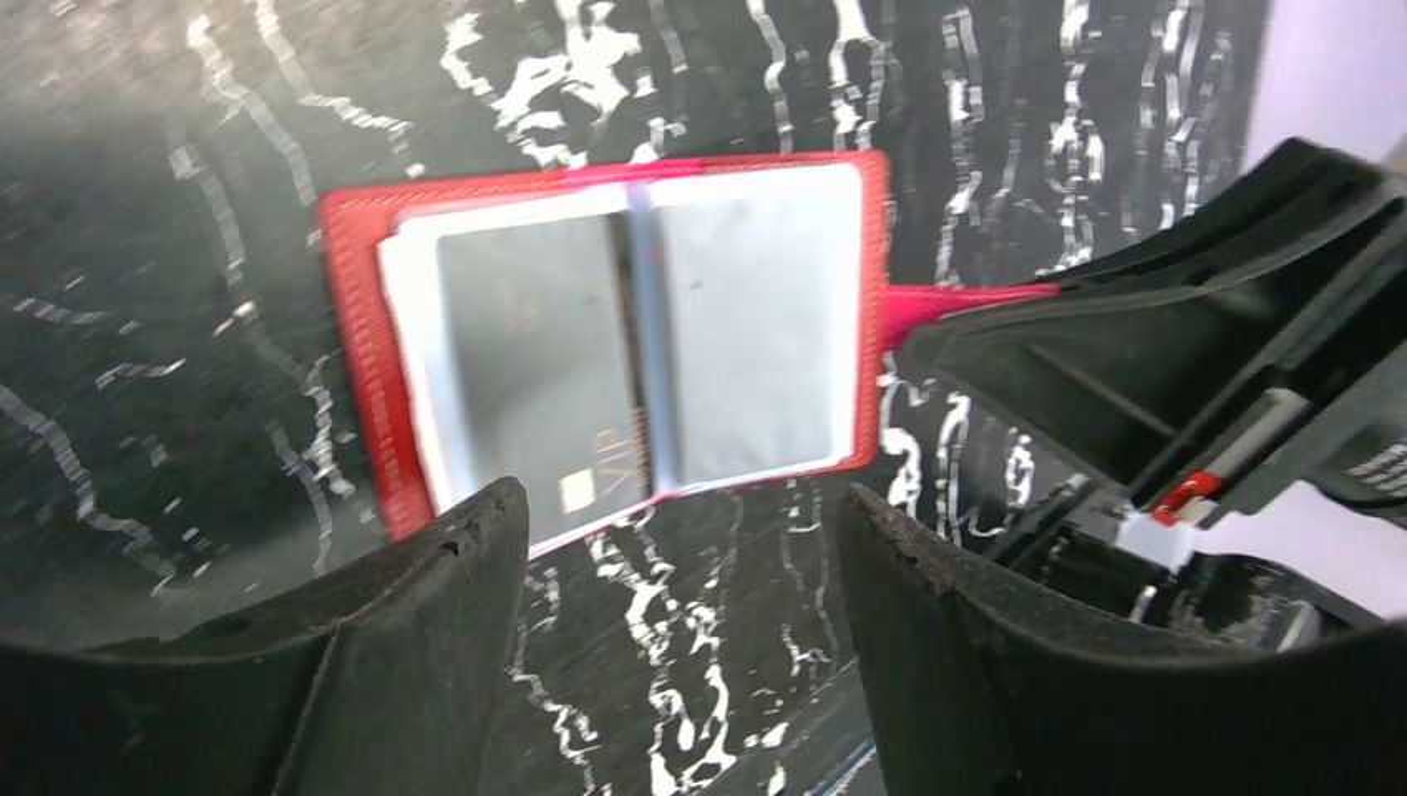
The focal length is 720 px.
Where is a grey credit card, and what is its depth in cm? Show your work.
Location: (535, 277)
Edge pixels: (530, 225), (569, 529)
Apparent size = √((569 − 530)² + (529 − 225)²) = 306 px
Actual size ≈ 8.4 cm
Depth = focal length × actual size / apparent size = 720 × 8.4 / 306 = 19.8 cm
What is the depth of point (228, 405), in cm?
15.3
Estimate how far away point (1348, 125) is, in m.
0.464
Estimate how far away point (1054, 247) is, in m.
0.357
